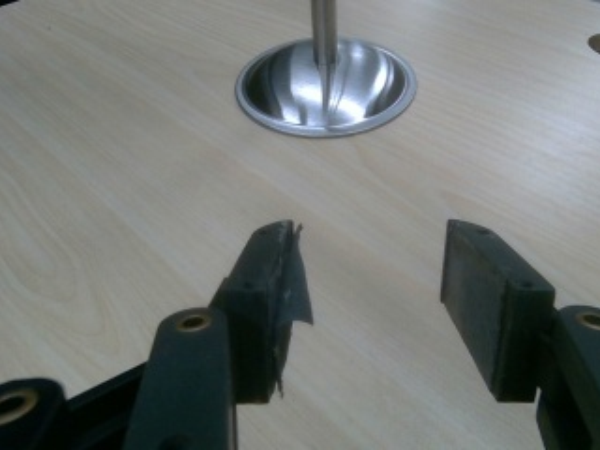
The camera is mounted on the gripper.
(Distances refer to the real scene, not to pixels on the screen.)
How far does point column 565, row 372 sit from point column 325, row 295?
approx 6.3 in
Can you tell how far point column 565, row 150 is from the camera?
10.5 in, roughly.
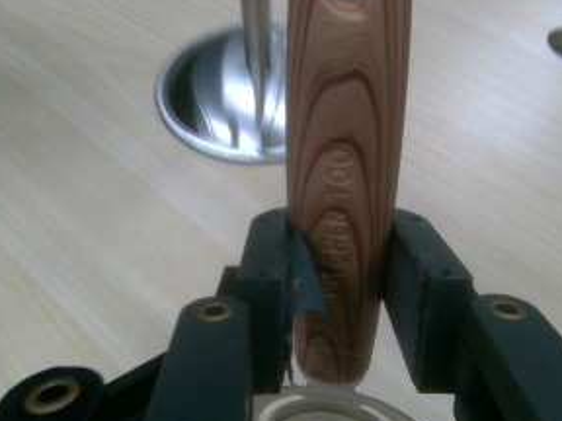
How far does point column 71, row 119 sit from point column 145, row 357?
approx 7.0 in
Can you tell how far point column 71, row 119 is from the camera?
11.7 in, roughly.
